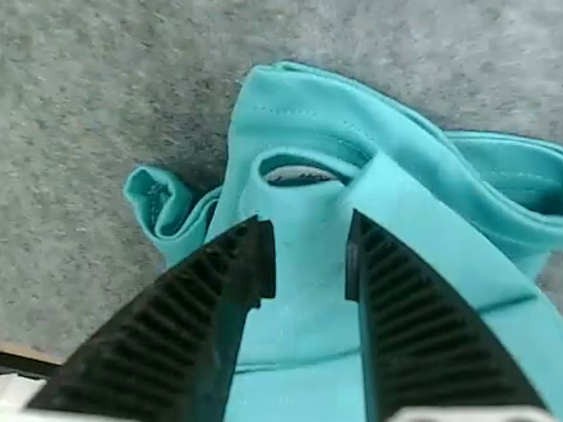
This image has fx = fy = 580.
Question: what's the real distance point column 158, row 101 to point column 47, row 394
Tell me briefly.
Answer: Straight line: 10.6 cm.

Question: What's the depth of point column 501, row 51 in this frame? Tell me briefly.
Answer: 15.1 cm from the camera.

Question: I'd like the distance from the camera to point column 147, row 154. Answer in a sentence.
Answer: I'd estimate 18.7 cm.

